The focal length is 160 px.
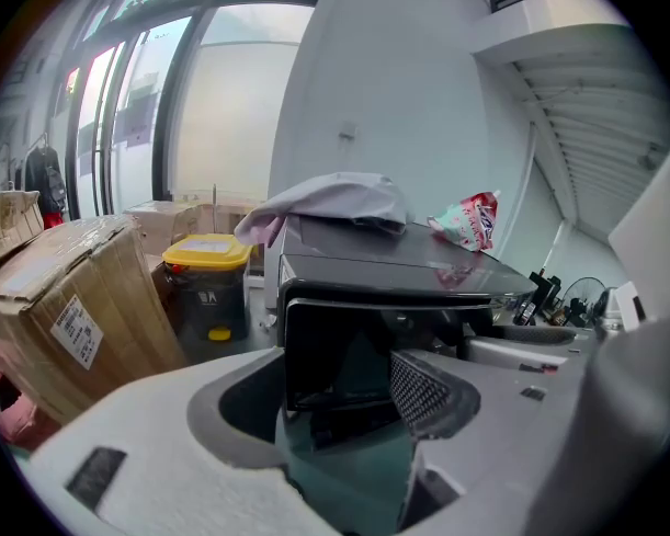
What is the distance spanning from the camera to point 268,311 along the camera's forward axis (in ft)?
3.672

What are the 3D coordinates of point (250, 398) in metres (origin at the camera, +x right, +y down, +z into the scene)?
(-0.044, 0.068, 0.067)

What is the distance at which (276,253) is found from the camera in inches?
37.41

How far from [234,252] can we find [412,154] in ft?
3.717

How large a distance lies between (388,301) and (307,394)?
9.6 centimetres

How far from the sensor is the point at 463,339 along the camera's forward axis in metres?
0.120

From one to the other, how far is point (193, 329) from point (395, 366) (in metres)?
1.060

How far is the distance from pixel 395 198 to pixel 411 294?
19.4 cm

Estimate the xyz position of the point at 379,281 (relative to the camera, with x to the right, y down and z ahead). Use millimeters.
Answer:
(32, 9, 115)

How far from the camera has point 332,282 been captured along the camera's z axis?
4.14 inches

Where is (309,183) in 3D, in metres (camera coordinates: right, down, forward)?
(-0.042, -0.139, 0.252)

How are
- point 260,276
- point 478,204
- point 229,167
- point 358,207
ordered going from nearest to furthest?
point 358,207 < point 478,204 < point 229,167 < point 260,276

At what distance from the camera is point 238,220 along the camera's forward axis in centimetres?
125.3

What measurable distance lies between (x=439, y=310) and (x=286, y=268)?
119 millimetres

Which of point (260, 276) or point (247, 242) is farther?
point (260, 276)

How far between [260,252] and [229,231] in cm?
32.8

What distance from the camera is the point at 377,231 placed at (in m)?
0.254

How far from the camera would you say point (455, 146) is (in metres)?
0.837

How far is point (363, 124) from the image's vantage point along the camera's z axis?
2.373 feet

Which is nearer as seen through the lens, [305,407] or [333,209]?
[305,407]

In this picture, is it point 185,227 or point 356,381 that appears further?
point 185,227

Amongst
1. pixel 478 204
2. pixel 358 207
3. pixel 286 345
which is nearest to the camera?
pixel 286 345

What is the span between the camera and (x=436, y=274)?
142 millimetres
